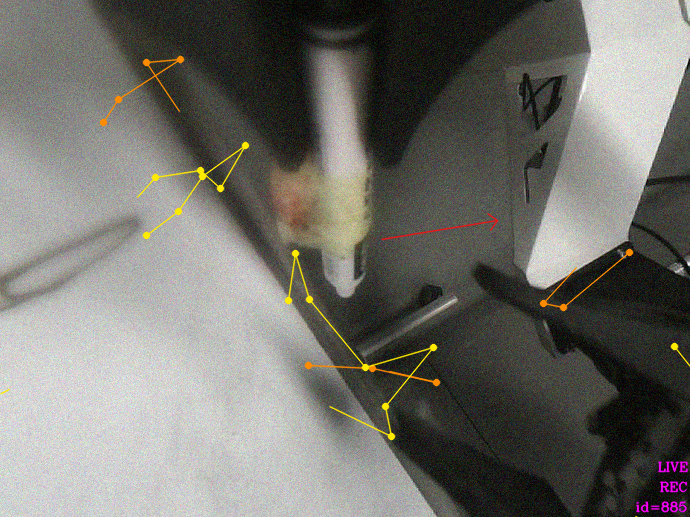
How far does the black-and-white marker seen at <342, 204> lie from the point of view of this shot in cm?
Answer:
Estimated at 12.6 cm.
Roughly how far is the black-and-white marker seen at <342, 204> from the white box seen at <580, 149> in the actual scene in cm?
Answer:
It's about 43.2 cm.
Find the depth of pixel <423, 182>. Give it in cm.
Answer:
Around 128.8 cm.
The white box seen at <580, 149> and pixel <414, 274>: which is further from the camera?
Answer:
My answer is pixel <414, 274>.
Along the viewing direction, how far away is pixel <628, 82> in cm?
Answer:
It's roughly 49.9 cm from the lens.
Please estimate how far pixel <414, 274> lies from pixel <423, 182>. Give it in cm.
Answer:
approx 25.6 cm
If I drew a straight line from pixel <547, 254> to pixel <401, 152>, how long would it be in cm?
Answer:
About 40.9 cm.
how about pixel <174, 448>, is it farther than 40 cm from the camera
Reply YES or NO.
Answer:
NO
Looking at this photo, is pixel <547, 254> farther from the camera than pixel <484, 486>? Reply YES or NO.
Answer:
YES
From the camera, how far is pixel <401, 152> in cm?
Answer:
Roughly 10.5 cm from the viewpoint.
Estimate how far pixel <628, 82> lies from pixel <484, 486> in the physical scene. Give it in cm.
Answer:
roughly 48.1 cm
